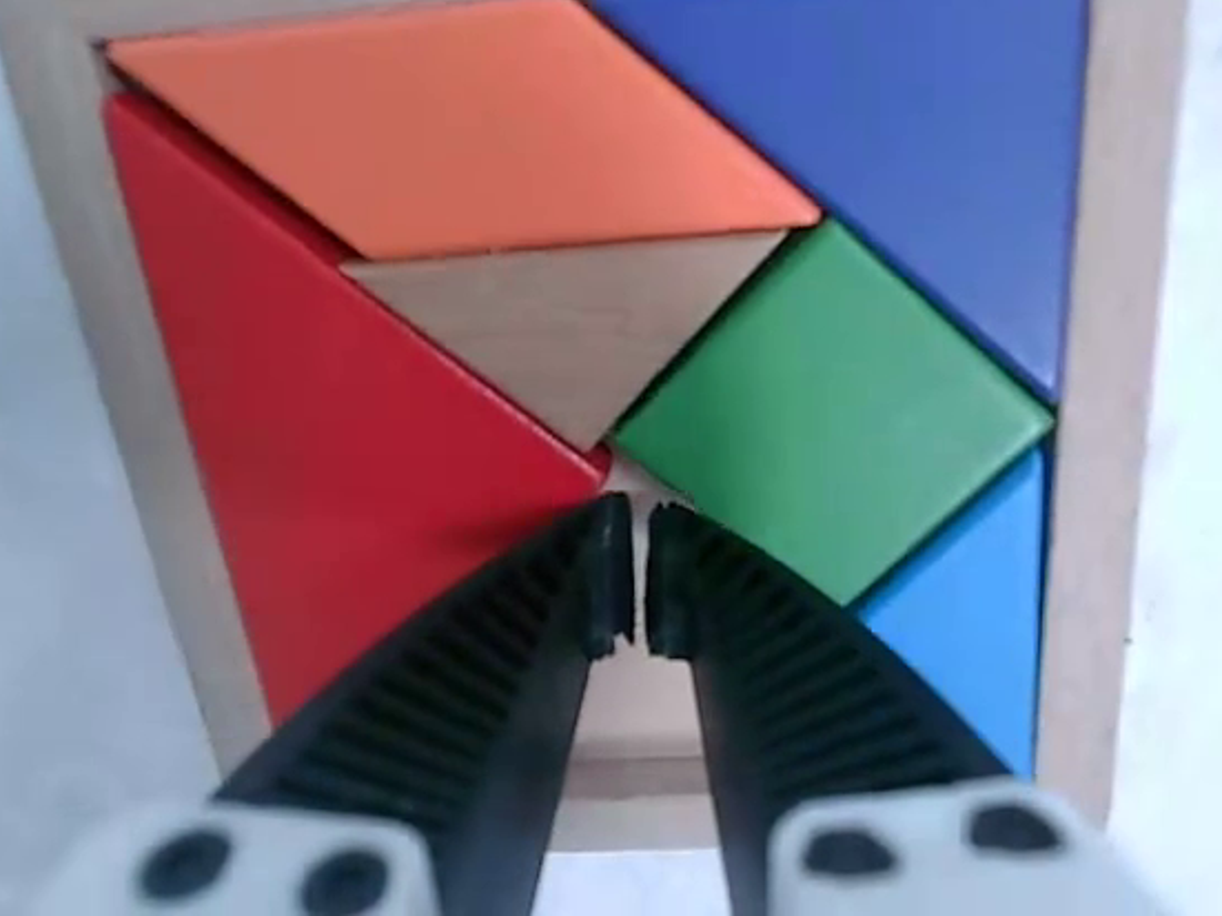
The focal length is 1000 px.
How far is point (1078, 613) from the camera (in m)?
0.121
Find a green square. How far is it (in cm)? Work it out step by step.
Pixel: (837, 409)
Edges: (715, 321), (938, 524)
Size in pixels = sqrt((938 - 715)^2 + (524 - 321)^2) = 302 px
Actual size: about 3.5 cm
Depth = focal length * actual size / size in pixels = 1000 * 3.5 / 302 = 11.6 cm
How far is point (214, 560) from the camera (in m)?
0.124
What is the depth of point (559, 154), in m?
0.103
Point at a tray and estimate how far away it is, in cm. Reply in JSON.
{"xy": [1141, 296], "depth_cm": 10.6}
